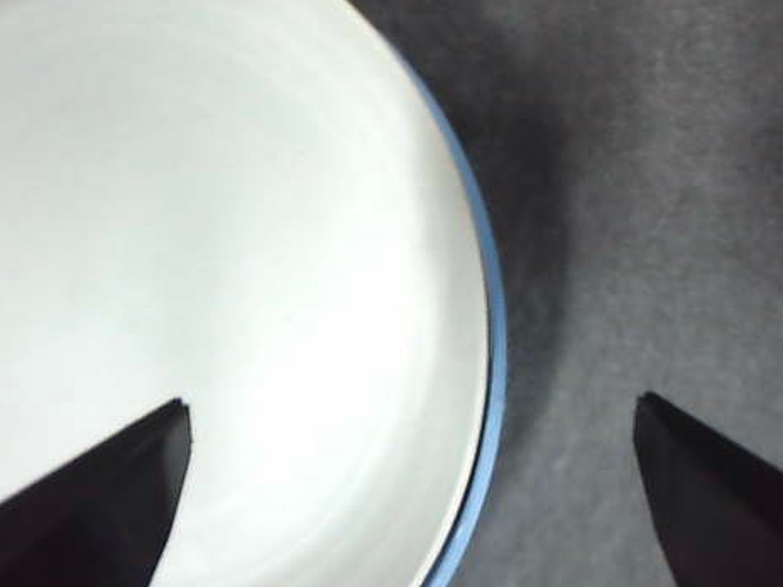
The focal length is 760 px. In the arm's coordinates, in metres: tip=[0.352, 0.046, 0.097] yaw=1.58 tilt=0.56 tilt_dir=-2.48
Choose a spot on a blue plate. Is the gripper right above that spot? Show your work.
Blue plate: at (489, 252)
Spot straight below the gripper: (491, 386)
Error right in the picture ~ 0.000 m
Error up in the picture ~ 0.029 m
Picture right, in the arm's axes = (cos(yaw), sin(yaw)) = (cos(1.58), sin(1.58)) = (-0.009, 1.000)
Picture up, in the arm's axes = (-sin(yaw), cos(yaw)) = (-1.000, -0.009)
Move = error right * picture right + error up * picture up = 0.000 * (-0.009, 1.000) + 0.029 * (-1.000, -0.009) = (-0.029, 0.000) m
New position = tip + move = (0.352, 0.046) + (-0.029, 0.000) = (0.323, 0.046) m
Distance to move = sqrt((-0.029)**2 + 0.000**2) = 0.029 m
Lined up (within 0.02 m)? 0.029 >= 0.02, so no
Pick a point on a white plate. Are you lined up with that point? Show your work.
White plate: at (146, 256)
Spot straight below the gripper: (491, 386)
Error right in the picture ~ -0.105 m
Error up in the picture ~ 0.029 m
Picture right, in the arm's axes = (cos(yaw), sin(yaw)) = (cos(1.58), sin(1.58)) = (-0.009, 1.000)
Picture up, in the arm's axes = (-sin(yaw), cos(yaw)) = (-1.000, -0.009)
Move = error right * picture right + error up * picture up = -0.105 * (-0.009, 1.000) + 0.029 * (-1.000, -0.009) = (-0.028, -0.105) m
New position = tip + move = (0.352, 0.046) + (-0.028, -0.105) = (0.324, -0.059) m
Distance to move = sqrt((-0.028)**2 + (-0.105)**2) = 0.109 m
Lined up (within 0.02 m)? 0.109 >= 0.02, so no
